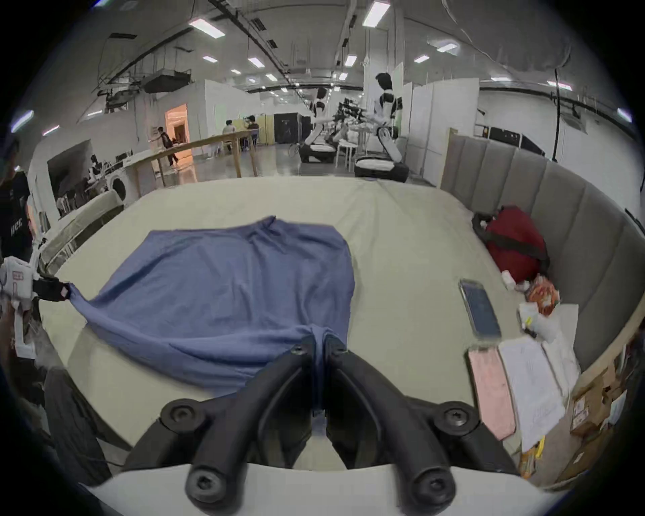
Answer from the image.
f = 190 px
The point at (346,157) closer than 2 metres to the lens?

no

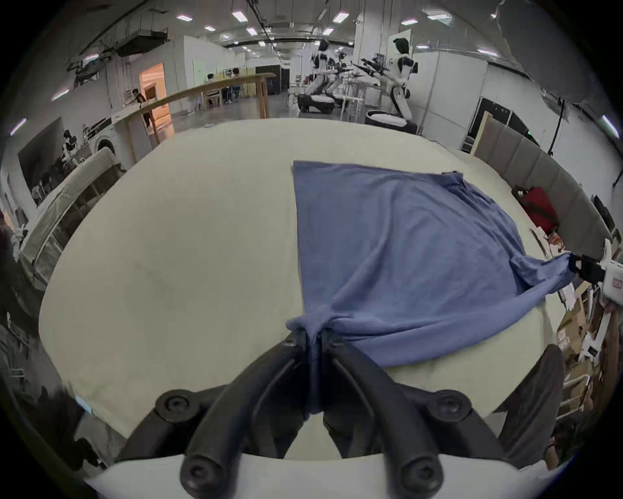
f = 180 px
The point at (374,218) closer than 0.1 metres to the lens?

no

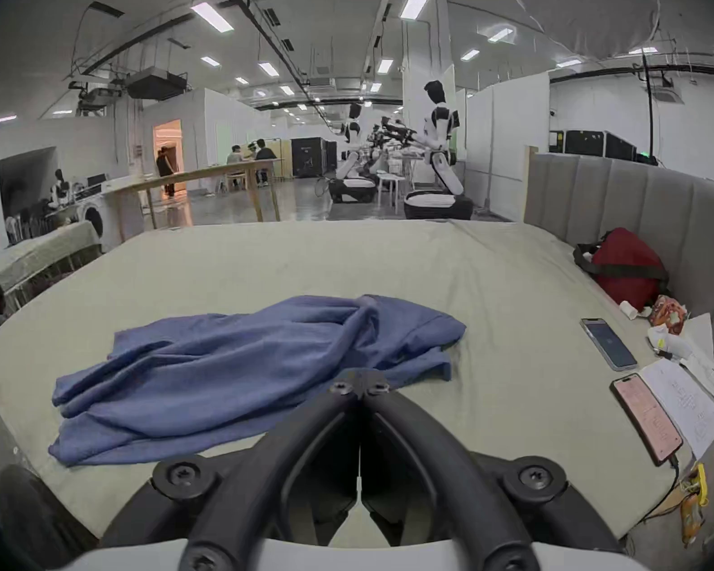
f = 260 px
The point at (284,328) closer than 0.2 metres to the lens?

no

